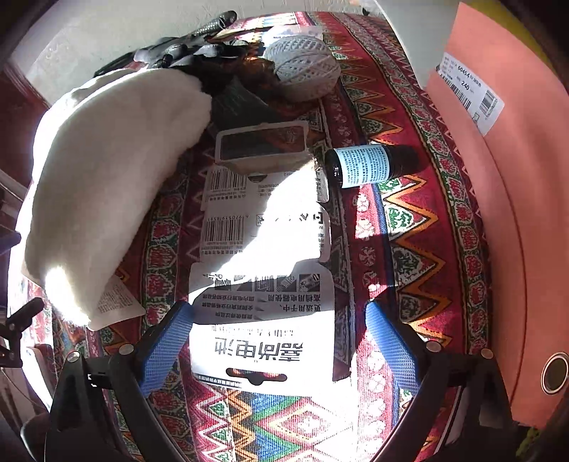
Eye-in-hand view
- What's the camera depth reading for pixel (335, 355)?
(A) 33 mm
(B) 168 mm
(C) 57 mm
(D) 98 mm
- D
- What's the camera's distance to pixel (340, 367)?
(A) 193 mm
(B) 96 mm
(C) 48 mm
(D) 24 mm
- B
- Give the depth of pixel (430, 218) relative to the camera.
(A) 218 mm
(B) 112 mm
(C) 422 mm
- B
- Report the depth difference of pixel (131, 262) with respect to pixel (229, 380).
(A) 17 mm
(B) 5 mm
(C) 33 mm
(D) 9 mm
- C
- What's the distance to pixel (267, 237) from the camera position?
(A) 116 mm
(B) 240 mm
(C) 1020 mm
(D) 495 mm
- A
- distance camera pixel (217, 285)
(A) 114 mm
(B) 221 mm
(C) 58 mm
(D) 30 mm
- A
